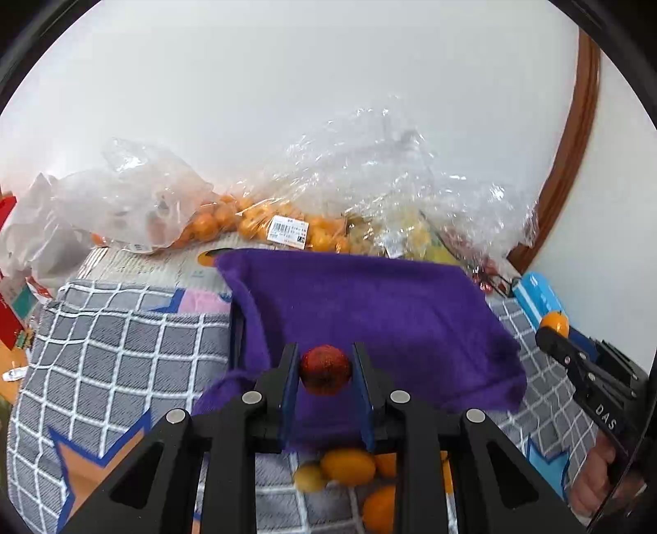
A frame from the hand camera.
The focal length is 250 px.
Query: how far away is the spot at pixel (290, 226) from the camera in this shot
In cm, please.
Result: 34.2 cm
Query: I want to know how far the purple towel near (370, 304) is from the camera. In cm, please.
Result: 30.6 cm
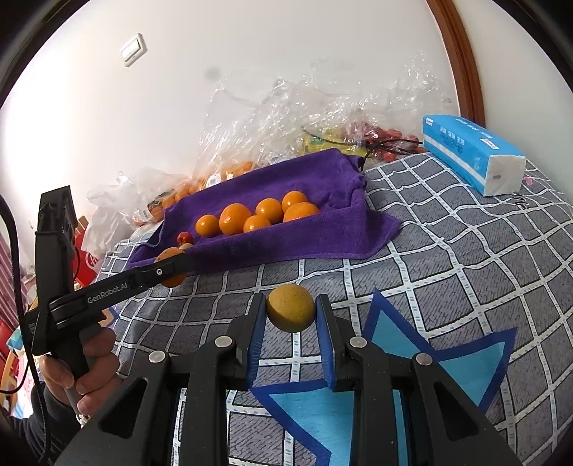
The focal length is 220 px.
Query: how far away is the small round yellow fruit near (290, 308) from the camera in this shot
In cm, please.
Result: 10.6 cm
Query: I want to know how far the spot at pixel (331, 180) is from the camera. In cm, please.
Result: 31.4 cm
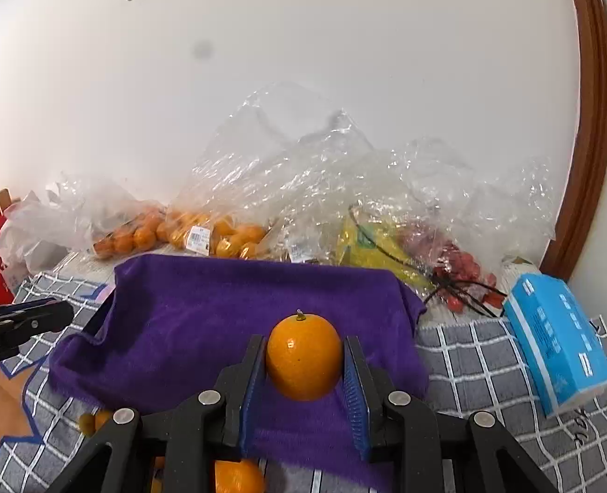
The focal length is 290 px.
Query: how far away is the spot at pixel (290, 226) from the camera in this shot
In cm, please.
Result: 38.2 cm
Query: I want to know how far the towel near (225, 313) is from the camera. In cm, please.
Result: 30.8 cm
